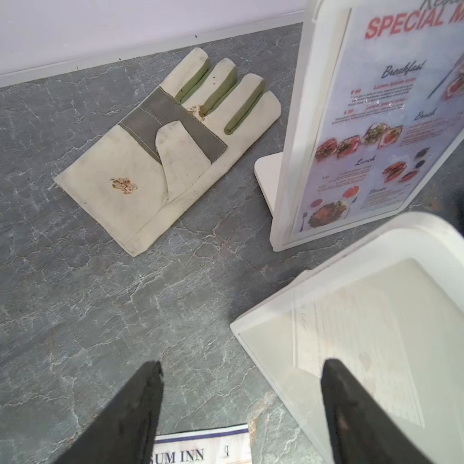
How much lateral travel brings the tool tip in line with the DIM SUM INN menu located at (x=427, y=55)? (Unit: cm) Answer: right by 10.9 cm
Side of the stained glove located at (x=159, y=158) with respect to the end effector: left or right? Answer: left
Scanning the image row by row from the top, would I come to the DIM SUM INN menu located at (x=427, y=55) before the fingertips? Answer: yes
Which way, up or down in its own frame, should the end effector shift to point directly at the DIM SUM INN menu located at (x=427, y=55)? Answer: up
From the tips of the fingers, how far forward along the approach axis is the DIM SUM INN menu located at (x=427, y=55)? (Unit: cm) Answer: 11.2 cm
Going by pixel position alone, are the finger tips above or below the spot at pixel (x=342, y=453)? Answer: above
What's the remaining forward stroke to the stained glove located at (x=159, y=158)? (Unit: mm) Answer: 248 mm
